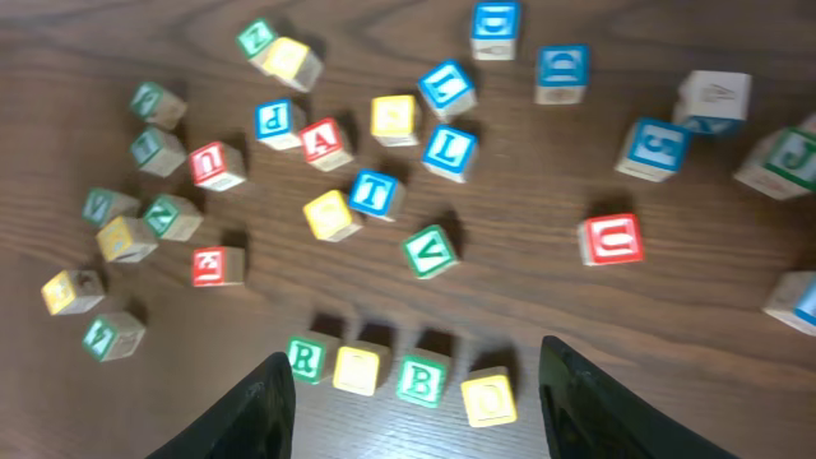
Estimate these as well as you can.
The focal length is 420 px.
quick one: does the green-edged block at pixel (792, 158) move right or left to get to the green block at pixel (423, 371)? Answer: left
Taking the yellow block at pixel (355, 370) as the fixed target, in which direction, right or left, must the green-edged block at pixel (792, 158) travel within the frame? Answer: left
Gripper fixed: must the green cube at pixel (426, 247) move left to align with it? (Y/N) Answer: Y
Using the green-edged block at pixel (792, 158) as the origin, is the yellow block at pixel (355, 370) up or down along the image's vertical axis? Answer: down
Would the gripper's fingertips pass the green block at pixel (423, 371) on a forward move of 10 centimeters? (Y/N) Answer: N
